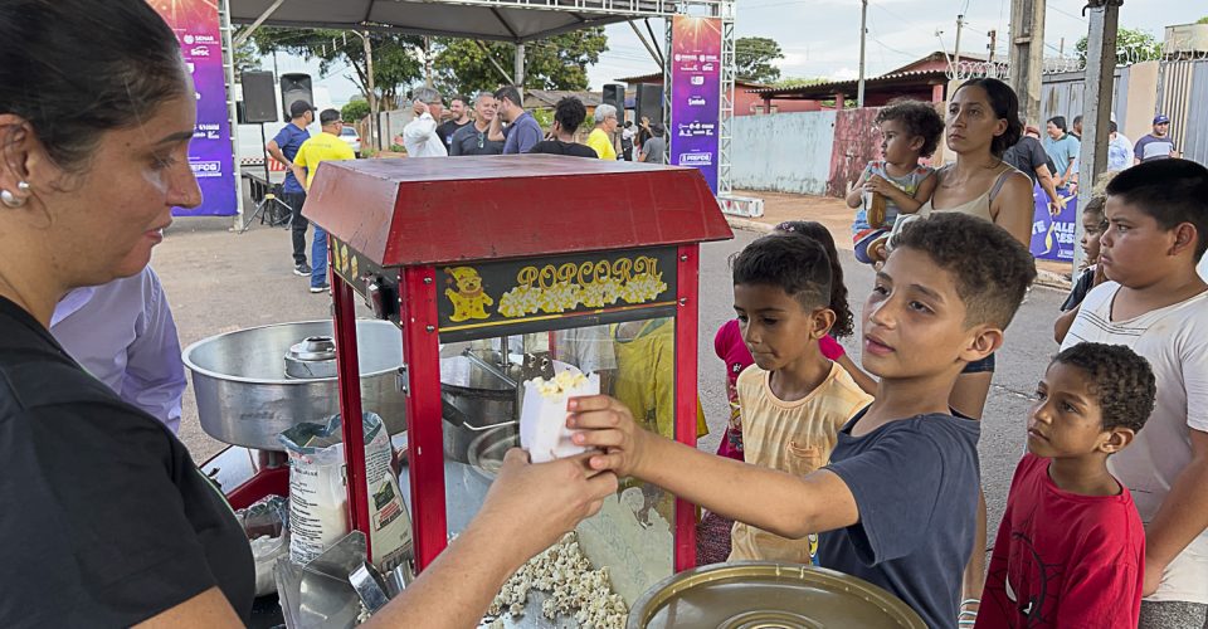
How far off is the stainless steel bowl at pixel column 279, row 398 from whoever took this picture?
8.1 feet
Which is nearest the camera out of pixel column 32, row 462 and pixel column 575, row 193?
Pixel column 32, row 462
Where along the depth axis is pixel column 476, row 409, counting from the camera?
7.8 feet
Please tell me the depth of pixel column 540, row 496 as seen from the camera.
6.4 feet
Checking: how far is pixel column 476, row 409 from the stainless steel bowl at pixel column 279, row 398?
1.5 feet
